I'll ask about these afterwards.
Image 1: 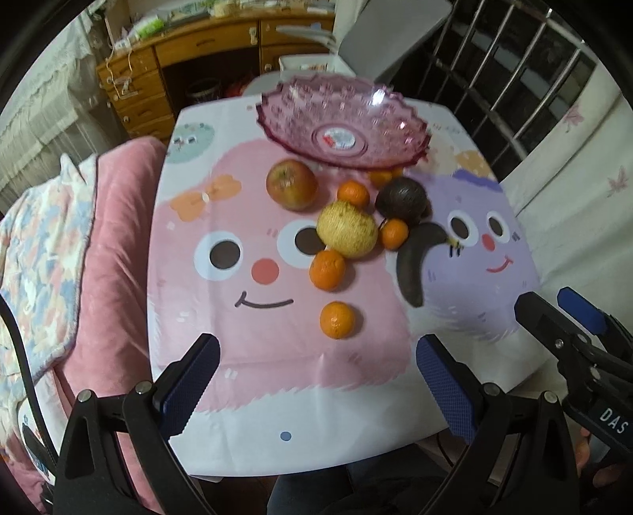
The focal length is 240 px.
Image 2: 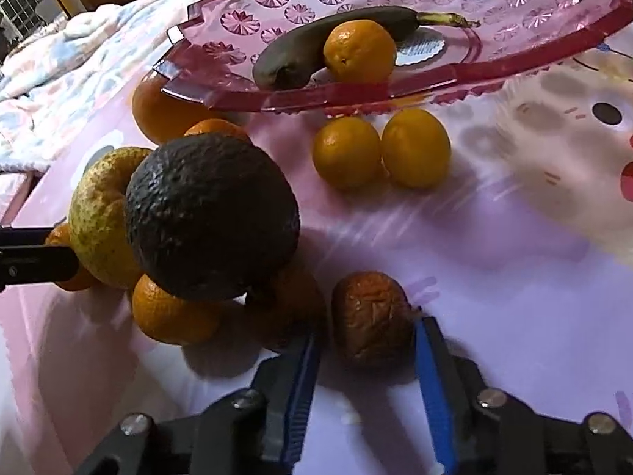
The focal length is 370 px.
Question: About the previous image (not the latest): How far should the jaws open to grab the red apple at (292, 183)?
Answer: Approx. 6.9 cm

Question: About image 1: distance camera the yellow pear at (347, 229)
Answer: Approx. 26.0 cm

